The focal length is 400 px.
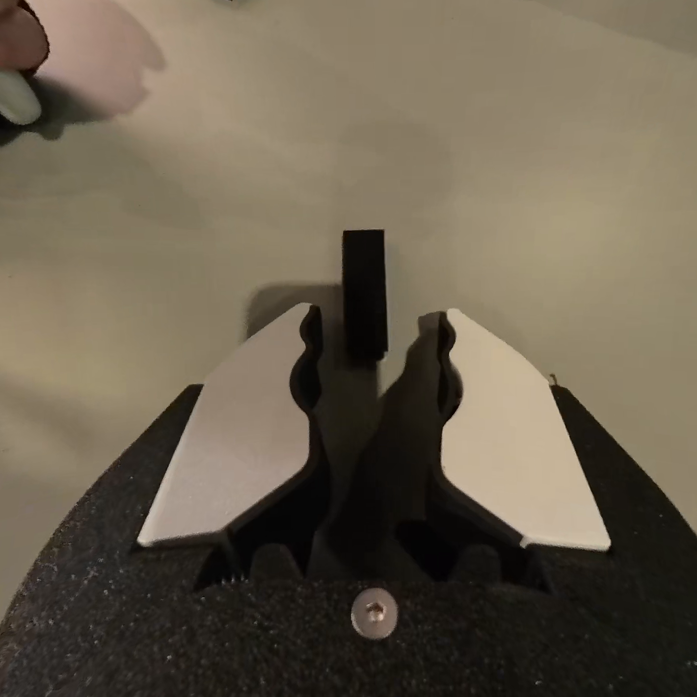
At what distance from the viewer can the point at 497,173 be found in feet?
0.529

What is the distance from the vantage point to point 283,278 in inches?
6.15

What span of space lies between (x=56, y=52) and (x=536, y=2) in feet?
0.750

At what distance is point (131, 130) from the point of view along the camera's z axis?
17.8cm

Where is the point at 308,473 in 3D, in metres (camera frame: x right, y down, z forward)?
(-0.007, 0.022, 0.073)

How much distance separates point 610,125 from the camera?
0.163 meters

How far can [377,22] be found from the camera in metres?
0.185

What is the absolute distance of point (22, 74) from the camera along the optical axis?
0.179 meters

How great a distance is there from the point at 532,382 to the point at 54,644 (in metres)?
0.093

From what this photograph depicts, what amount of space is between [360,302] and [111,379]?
0.095m

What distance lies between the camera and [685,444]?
0.425 feet

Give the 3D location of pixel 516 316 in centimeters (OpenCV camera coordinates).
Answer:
(6.5, -1.2, 14.6)

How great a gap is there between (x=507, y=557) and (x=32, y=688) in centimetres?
6.4

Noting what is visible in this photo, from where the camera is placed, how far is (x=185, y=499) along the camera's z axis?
0.070m

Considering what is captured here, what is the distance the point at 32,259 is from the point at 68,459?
0.081 metres

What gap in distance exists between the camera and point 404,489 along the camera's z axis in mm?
134

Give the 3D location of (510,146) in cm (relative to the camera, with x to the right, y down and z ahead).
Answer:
(7.1, -8.8, 16.4)

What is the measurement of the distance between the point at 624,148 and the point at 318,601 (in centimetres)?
20.3
